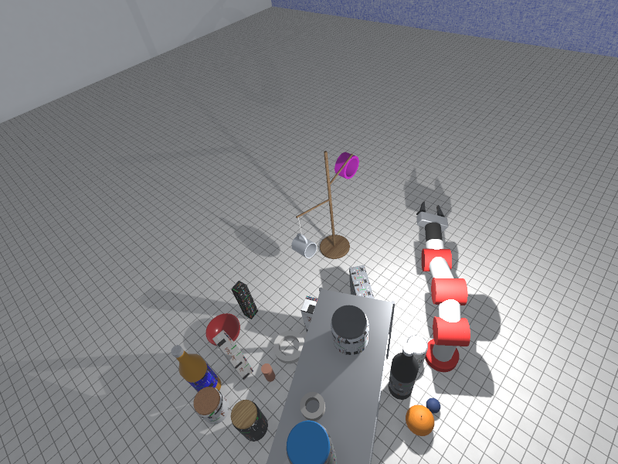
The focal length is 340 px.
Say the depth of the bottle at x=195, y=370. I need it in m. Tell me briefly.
The bottle at x=195, y=370 has a depth from the camera of 1.04 m.
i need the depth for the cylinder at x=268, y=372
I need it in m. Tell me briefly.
Seen from the camera, the cylinder at x=268, y=372 lies at a depth of 1.14 m.
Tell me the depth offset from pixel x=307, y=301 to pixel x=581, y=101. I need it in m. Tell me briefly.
From the camera, pixel x=581, y=101 is more distant than pixel x=307, y=301 by 0.91 m.
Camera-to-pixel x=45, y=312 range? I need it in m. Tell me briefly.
The distance between the lens and pixel x=45, y=312 is 1.51 m.
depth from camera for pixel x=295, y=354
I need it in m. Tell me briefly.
Seen from the camera, pixel x=295, y=354 lies at a depth of 1.22 m.
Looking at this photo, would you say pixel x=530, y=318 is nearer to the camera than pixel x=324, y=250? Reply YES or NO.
YES
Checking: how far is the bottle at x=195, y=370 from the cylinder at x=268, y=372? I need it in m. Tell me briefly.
The distance from the bottle at x=195, y=370 to the cylinder at x=268, y=372 is 0.23 m.
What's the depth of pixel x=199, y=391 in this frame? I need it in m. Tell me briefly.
Measured from the camera, pixel x=199, y=391 is 1.09 m away.
